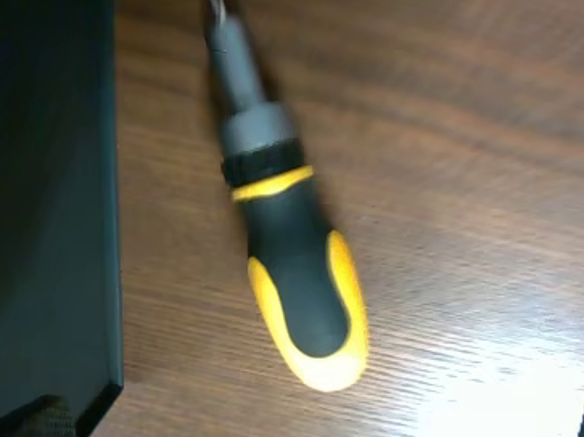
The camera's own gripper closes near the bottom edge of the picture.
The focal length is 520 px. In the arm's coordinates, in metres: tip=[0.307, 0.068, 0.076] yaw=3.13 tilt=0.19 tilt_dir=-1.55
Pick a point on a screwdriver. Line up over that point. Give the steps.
Screwdriver: pixel (303, 275)
Going straight down, the gripper lands at: (327, 311)
Error right in the picture: about -0.007 m
Error up in the picture: about 0.011 m
Picture right, in the arm's axes = (cos(yaw), sin(yaw)) = (cos(3.13), sin(3.13)) = (-1.000, 0.012)
Picture up, in the arm's axes = (-sin(yaw), cos(yaw)) = (-0.012, -1.000)
Move = error right * picture right + error up * picture up = -0.007 * (-1.000, 0.012) + 0.011 * (-0.012, -1.000) = (0.007, -0.011) m
New position = tip + move = (0.307, 0.068) + (0.007, -0.011) = (0.314, 0.057) m
Distance to move = sqrt(0.007^2 + (-0.011)^2) = 0.013 m
Already lined up (within 0.02 m)? 0.013 < 0.02, so yes
